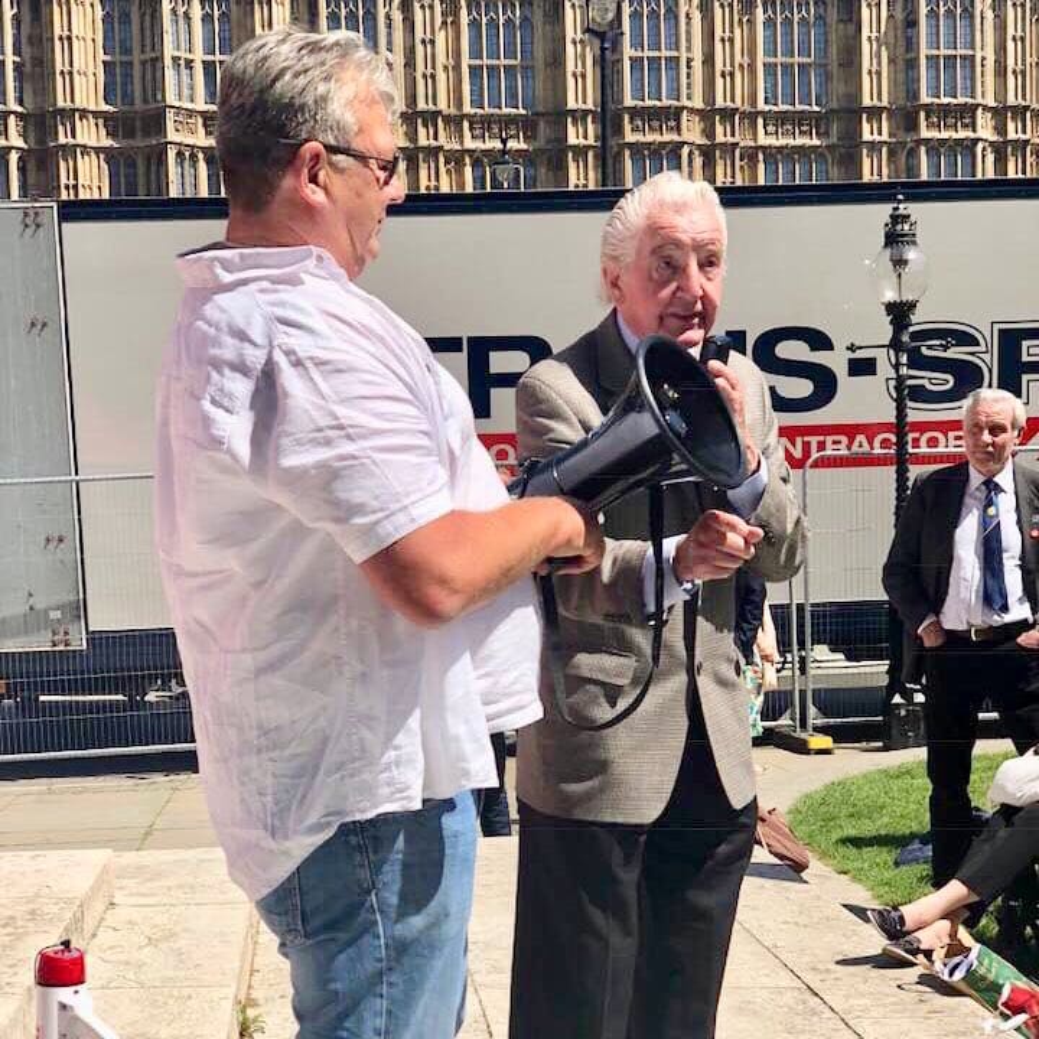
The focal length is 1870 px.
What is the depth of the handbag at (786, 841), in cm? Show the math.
Opposite edges: (759, 810), (804, 872)
Physical span ≈ 21.2 cm
Span in pixels = √((804 − 759)² + (872 − 810)²) = 77 px
Distance from the camera = focal length × physical span ÷ span in pixels = 1870 × 21.2 ÷ 77 = 514.9 cm
